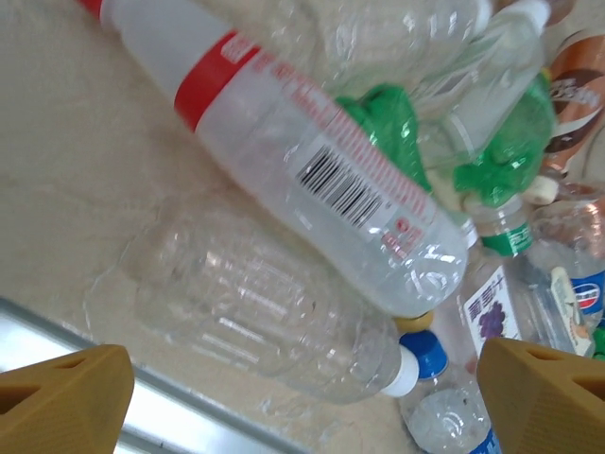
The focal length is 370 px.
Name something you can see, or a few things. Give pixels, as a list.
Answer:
- clear red-labelled bottle (312, 170)
- clear white-capped bottle (265, 303)

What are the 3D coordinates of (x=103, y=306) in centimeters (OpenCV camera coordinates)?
(-9.1, 3.8, 17.1)

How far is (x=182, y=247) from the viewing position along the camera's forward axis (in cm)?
17.8

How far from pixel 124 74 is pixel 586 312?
1.304ft

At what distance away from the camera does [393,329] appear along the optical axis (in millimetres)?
198

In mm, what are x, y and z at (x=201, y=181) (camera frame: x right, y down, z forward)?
(-51, -23, 194)

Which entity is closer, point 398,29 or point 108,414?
point 108,414

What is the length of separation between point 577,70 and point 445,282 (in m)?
0.304

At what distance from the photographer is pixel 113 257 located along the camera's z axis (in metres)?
0.172

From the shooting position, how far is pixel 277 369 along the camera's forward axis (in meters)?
0.165

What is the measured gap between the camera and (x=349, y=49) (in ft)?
0.567

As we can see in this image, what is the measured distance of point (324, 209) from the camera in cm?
15.5

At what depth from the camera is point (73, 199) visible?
0.163 m

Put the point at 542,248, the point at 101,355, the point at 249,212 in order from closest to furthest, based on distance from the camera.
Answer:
the point at 101,355, the point at 249,212, the point at 542,248

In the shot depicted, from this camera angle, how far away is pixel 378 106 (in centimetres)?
19.9

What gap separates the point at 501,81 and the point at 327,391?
214 millimetres

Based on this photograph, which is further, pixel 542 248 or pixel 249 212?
pixel 542 248

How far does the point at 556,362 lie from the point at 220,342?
0.126 metres
